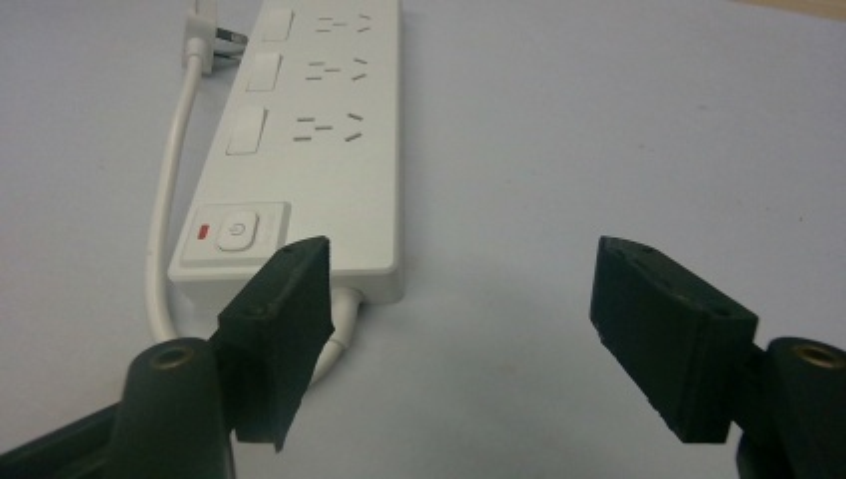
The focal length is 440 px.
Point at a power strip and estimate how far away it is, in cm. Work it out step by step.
Pixel: (300, 174)
Edges: (207, 155), (397, 154)
Size in the image = √((397 − 207)² + (155 − 154)²) = 190 px
Actual size ≈ 8.5 cm
Depth = focal length × actual size ÷ size in the image = 440 × 8.5 ÷ 190 = 19.7 cm
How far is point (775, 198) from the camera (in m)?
0.206
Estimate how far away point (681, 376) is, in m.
0.072
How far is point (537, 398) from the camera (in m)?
0.157
